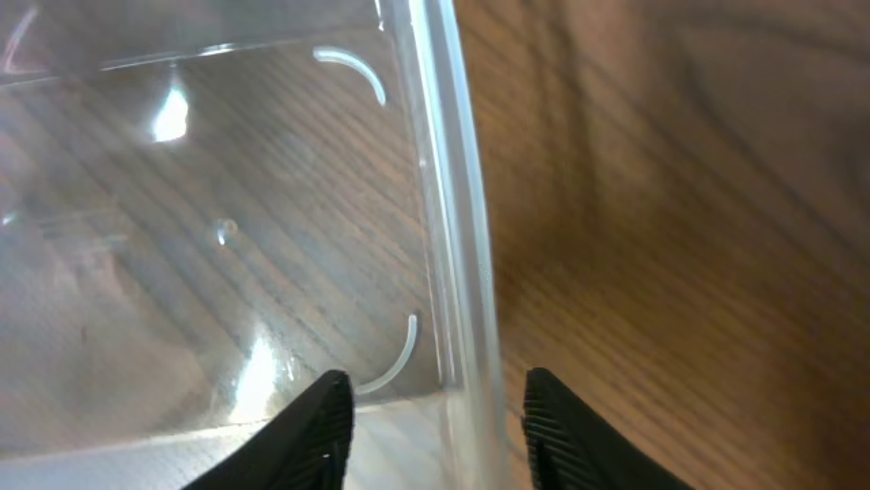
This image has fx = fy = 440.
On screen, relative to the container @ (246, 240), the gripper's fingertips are lower.
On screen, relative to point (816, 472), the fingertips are higher.
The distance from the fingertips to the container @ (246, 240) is 12.5 cm.
